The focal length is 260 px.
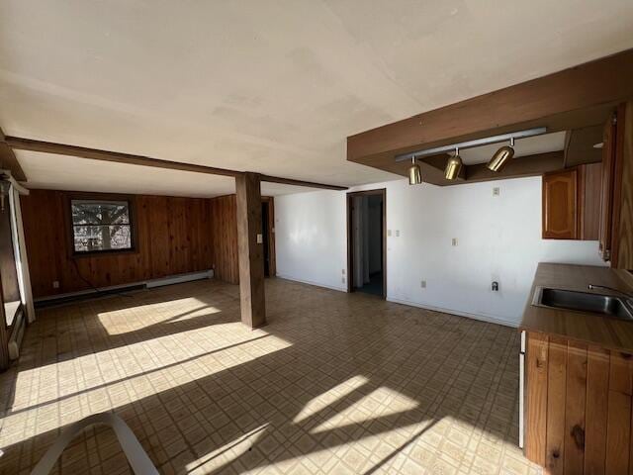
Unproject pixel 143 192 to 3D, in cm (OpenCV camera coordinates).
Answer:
(-366, -95, 554)

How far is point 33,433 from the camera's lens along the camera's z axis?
1.84m

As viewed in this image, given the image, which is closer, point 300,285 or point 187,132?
point 187,132

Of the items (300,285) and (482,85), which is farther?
(300,285)

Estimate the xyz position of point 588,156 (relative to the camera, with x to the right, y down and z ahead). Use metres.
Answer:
(2.27, -0.67, 2.18)

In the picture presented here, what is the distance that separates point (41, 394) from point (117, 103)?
8.53 feet

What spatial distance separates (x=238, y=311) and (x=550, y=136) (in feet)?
14.4

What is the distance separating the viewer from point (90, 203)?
211 inches

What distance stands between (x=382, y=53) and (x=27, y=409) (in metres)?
3.49

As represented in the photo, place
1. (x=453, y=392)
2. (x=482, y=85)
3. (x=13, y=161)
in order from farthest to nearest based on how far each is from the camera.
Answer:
(x=13, y=161) > (x=453, y=392) > (x=482, y=85)

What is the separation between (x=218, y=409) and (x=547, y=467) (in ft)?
7.15

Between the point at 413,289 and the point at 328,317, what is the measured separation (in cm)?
154

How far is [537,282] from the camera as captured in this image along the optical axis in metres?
2.42

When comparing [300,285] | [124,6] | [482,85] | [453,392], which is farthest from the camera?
[300,285]

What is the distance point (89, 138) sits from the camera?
200 centimetres

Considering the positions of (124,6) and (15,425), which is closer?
(124,6)

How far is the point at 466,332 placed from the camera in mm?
3355

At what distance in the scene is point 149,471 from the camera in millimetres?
1400

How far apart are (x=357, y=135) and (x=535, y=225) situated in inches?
110

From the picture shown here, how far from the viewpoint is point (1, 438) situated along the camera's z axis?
70.6 inches

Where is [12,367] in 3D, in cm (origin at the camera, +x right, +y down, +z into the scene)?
(-314, 134, 270)

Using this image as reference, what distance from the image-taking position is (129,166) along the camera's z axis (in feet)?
10.2

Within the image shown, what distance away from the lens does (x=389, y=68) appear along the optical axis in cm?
118
